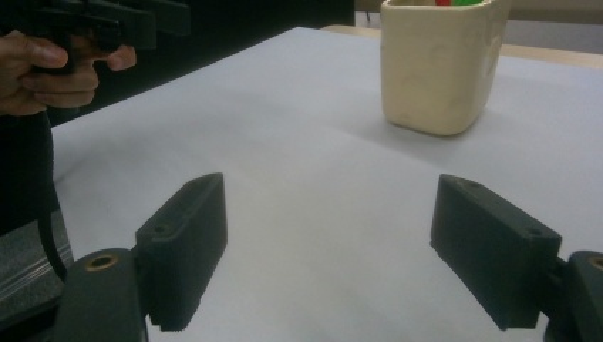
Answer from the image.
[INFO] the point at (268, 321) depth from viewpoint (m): 0.179
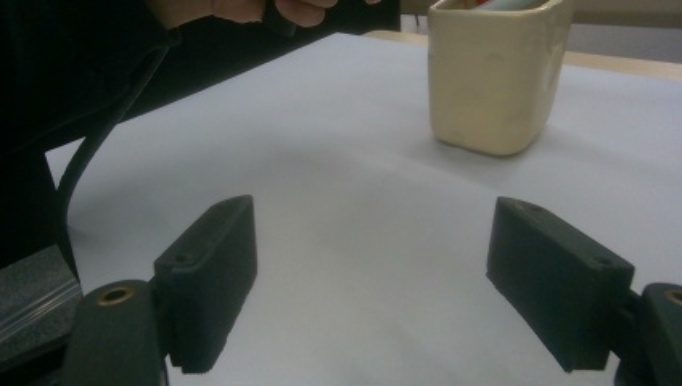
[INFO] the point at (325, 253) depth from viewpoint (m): 0.237
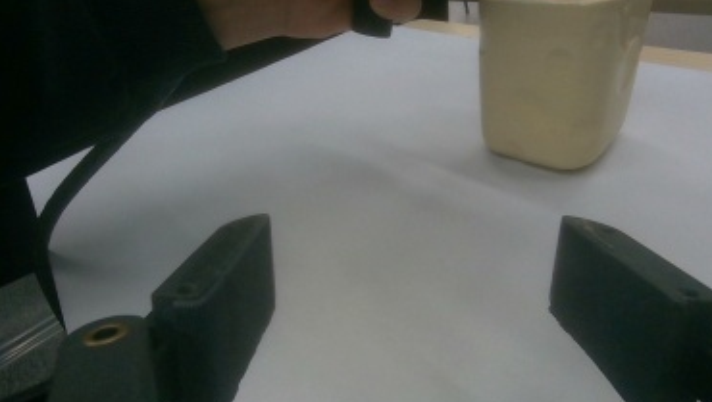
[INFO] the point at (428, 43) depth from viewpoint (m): 0.539
